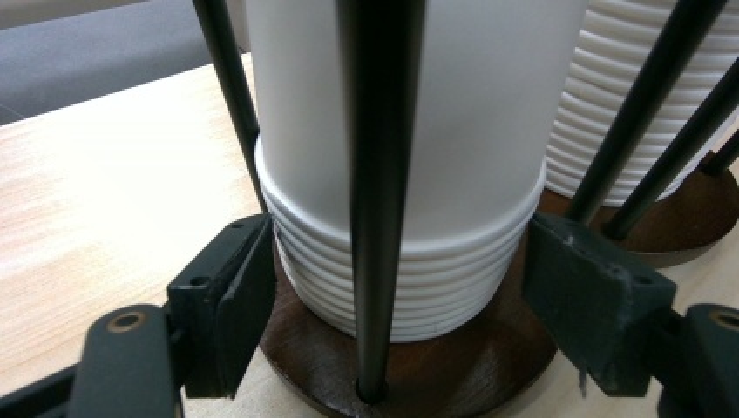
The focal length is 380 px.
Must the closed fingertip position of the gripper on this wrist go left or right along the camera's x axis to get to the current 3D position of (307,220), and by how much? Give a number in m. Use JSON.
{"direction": "left", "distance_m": 0.021}

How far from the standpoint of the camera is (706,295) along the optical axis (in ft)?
0.42

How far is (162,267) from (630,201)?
164 mm

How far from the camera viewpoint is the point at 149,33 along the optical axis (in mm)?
1736

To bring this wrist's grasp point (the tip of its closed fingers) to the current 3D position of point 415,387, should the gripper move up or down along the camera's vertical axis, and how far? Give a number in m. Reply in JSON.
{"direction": "down", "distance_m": 0.039}

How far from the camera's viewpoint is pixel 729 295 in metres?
0.13

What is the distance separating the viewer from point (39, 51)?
1618 millimetres

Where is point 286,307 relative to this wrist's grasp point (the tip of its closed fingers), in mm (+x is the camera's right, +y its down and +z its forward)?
(-35, 22, 1)

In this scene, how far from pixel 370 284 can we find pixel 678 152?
0.344 ft

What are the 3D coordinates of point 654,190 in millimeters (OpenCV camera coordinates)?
(87, -6, 114)

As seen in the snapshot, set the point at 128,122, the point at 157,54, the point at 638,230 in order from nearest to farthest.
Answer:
1. the point at 638,230
2. the point at 128,122
3. the point at 157,54

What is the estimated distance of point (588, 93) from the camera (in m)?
0.12

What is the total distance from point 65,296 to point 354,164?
0.15 m

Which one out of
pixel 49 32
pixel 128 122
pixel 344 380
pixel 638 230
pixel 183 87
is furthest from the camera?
pixel 49 32

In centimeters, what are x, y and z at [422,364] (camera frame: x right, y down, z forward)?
(1.4, 4.2, 10.3)

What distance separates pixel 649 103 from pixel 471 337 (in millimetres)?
72

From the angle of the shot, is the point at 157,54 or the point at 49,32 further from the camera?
the point at 49,32

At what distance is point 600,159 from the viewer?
0.09 m

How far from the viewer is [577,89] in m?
0.12

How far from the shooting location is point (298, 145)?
0.06 meters

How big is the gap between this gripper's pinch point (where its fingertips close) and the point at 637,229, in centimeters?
8.8

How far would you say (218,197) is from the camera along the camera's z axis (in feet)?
0.54

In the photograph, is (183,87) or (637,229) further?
(183,87)

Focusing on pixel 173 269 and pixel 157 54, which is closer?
pixel 173 269

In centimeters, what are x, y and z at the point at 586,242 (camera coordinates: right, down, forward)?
(4.3, 0.7, 7.5)

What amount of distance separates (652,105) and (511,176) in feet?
0.12

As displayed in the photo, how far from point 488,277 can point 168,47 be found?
1.95 meters
